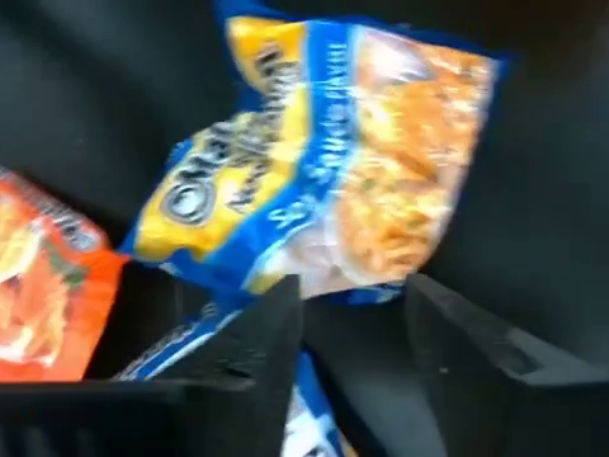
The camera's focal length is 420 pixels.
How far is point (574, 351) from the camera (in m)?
0.153
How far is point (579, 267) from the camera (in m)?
0.156
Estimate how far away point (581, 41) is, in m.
0.165
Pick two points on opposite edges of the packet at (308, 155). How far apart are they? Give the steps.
Physical span ~ 9.5 cm
Edges: (220, 121), (451, 211)
Span in the image = sqrt((451 - 220)**2 + (211 - 121)**2) = 248 px
